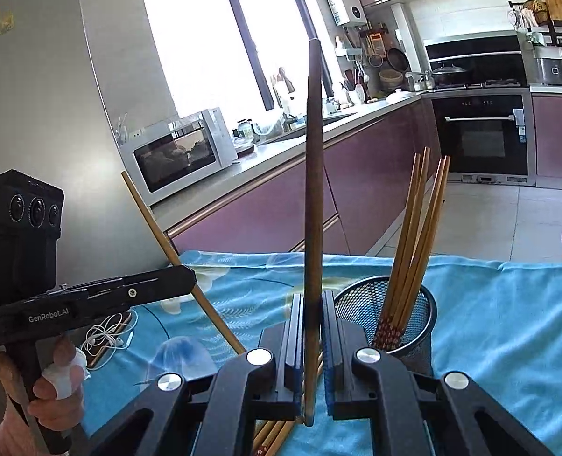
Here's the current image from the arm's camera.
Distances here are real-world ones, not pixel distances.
The spot at pixel (x=443, y=133) and the spot at pixel (x=128, y=68) are 2.20 meters apart.
Ranking the spot at pixel (x=467, y=82) and the spot at pixel (x=128, y=68) by depth, the farther comes out as the spot at pixel (x=467, y=82).
The camera is separated from the spot at pixel (x=443, y=133) by 1.93 meters.
The distance between the camera and the spot at pixel (x=361, y=150) comes out to 1.42 meters.
From where the picture was taken, the spot at pixel (x=252, y=54) is about 1.68 meters away.
The distance from the camera to the spot at pixel (x=227, y=89) is 1.61 meters.
